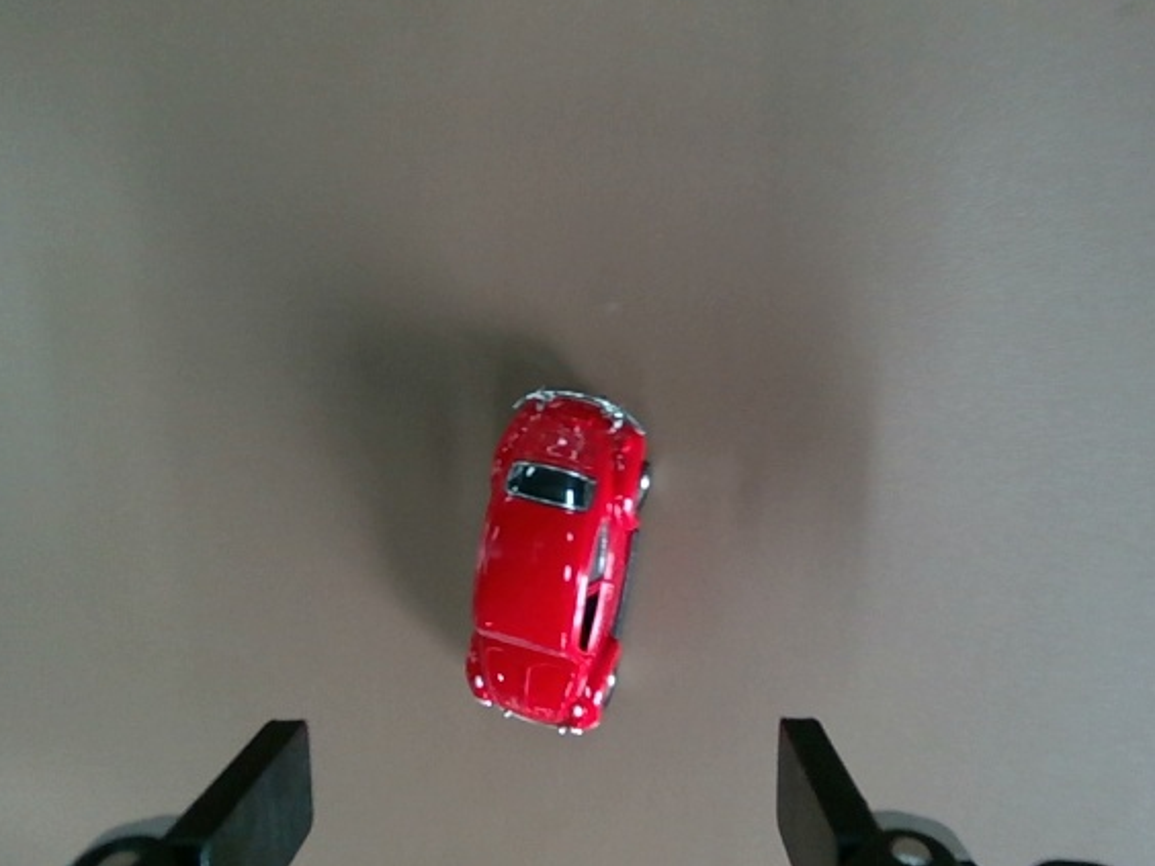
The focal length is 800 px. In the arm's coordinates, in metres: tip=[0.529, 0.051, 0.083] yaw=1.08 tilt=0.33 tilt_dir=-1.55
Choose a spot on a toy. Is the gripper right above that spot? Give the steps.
Toy: pixel (560, 561)
Going straight down, the gripper lands at: (641, 571)
Error right in the picture ≈ -0.014 m
Error up in the picture ≈ 0.016 m
Picture right, in the arm's axes = (cos(yaw), sin(yaw)) = (cos(1.08), sin(1.08)) = (0.471, 0.882)
Picture up, in the arm's axes = (-sin(yaw), cos(yaw)) = (-0.882, 0.471)
Move = error right * picture right + error up * picture up = -0.014 * (0.471, 0.882) + 0.016 * (-0.882, 0.471) = (-0.021, -0.005) m
Goal = tip + move = (0.529, 0.051) + (-0.021, -0.005) = (0.508, 0.046) m
Distance to move = sqrt((-0.021)^2 + (-0.005)^2) = 0.022 m
Lined up (within 0.02 m)? 0.022 >= 0.02, so no
